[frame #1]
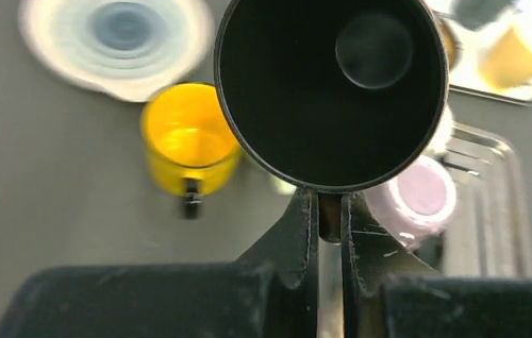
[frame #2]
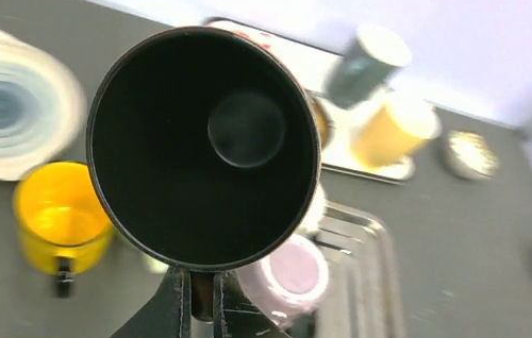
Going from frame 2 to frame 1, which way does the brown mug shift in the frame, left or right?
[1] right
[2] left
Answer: [1] right
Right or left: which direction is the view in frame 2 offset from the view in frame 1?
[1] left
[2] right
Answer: [2] right
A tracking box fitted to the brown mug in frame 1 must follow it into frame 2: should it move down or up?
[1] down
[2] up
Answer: [1] down
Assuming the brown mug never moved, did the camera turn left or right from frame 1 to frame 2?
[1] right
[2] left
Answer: [1] right
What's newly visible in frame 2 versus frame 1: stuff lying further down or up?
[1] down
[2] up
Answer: [2] up
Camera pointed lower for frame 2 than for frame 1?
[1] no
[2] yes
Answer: [1] no
